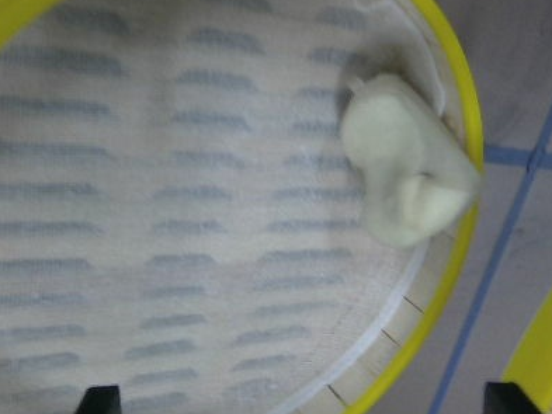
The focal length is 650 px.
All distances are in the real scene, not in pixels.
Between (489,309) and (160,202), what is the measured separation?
0.242m

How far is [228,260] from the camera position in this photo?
26.6 centimetres

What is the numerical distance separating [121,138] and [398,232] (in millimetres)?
112

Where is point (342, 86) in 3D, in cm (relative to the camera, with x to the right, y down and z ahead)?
(2.7, -4.9, 26.2)

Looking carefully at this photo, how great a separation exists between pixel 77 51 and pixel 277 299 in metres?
0.137

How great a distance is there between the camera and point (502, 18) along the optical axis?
1.044 ft

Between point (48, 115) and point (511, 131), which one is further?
point (511, 131)

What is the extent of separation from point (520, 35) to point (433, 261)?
0.122m

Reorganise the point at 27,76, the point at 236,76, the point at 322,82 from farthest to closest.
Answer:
the point at 322,82 > the point at 236,76 > the point at 27,76

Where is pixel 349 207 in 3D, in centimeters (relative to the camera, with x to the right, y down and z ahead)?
(3.2, 0.0, 28.6)

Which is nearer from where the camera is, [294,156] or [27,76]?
[27,76]

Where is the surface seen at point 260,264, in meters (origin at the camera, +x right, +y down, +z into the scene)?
(-0.007, 0.024, 0.274)

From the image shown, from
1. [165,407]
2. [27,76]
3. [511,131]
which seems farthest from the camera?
[511,131]

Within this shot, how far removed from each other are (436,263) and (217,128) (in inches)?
5.35

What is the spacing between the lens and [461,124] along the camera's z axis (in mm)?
279

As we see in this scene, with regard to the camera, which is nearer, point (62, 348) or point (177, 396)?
point (62, 348)

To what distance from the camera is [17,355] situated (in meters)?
0.246

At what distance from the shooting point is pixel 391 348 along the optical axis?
0.315 metres

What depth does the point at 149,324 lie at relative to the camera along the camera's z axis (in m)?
0.264

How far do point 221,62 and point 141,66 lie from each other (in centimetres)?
2.9

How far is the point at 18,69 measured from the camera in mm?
206

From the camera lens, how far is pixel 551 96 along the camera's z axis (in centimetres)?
35.5

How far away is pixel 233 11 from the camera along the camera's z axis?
227mm
